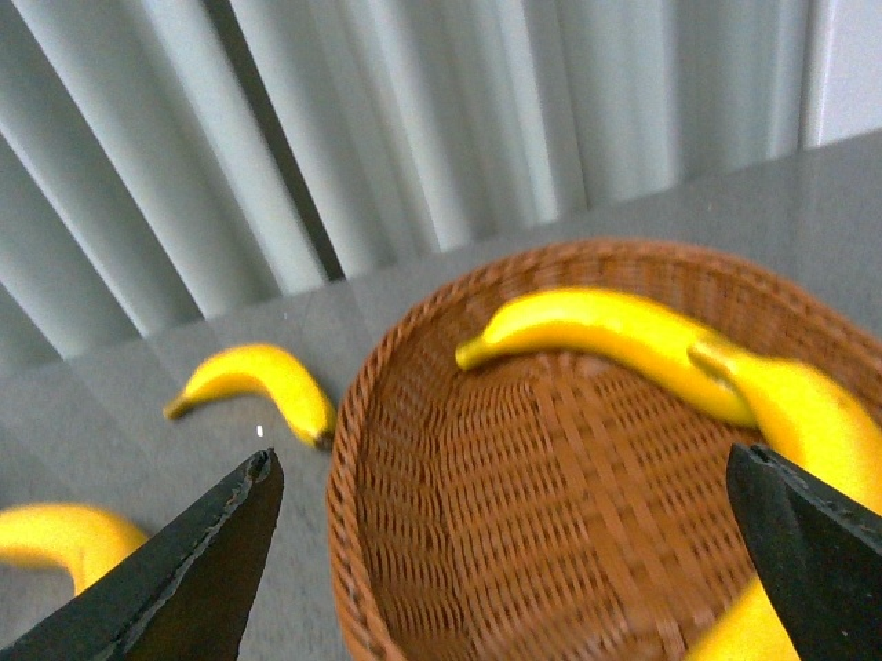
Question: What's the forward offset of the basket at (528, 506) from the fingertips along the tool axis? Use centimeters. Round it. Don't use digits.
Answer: thirteen centimetres

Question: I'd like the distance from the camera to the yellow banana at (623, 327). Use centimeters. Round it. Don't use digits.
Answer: thirty-three centimetres

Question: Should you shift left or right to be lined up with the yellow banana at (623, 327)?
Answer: right

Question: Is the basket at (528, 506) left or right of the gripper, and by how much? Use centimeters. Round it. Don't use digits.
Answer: four centimetres to the right

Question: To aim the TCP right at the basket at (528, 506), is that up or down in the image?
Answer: down

